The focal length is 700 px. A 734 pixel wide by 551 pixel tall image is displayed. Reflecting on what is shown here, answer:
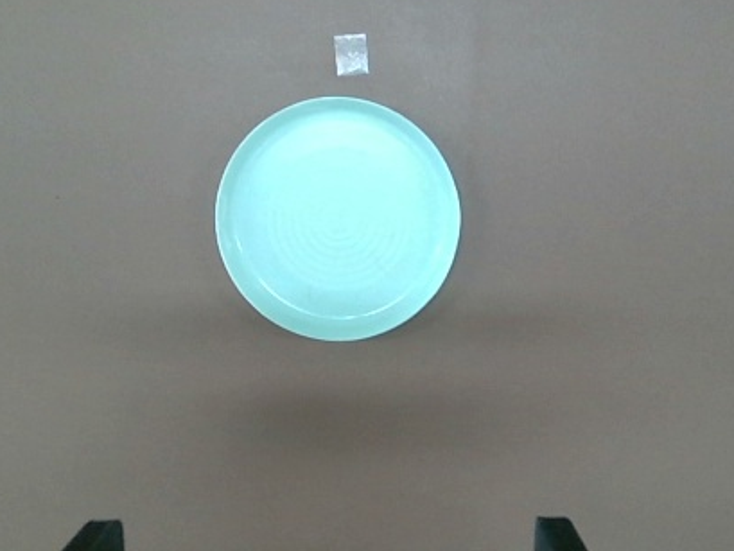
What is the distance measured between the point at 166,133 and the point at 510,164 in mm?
264

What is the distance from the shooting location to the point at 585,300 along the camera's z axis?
548 millimetres

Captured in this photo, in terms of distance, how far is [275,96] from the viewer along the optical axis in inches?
20.65

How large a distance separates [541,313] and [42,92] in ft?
1.376

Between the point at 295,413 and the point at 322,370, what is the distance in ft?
0.139

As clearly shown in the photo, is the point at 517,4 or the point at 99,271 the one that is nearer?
the point at 517,4

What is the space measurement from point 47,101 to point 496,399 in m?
0.418

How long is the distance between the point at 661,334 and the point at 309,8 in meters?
0.372

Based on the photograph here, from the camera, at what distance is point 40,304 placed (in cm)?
55.1

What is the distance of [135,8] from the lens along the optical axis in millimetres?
514

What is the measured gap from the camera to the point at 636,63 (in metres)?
0.518

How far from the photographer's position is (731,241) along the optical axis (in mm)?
538

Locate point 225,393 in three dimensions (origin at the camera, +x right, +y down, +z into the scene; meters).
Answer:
(-0.114, 0.096, 0.562)

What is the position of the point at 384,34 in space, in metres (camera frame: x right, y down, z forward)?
(0.013, -0.179, 0.517)

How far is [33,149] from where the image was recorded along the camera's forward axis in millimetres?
531

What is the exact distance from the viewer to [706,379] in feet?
1.829

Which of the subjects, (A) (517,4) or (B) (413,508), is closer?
(A) (517,4)

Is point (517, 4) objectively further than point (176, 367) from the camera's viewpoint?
No

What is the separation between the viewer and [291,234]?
54.1 centimetres

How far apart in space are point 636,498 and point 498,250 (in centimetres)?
24.0

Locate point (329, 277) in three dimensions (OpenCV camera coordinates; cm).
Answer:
(-2.9, 0.1, 54.5)
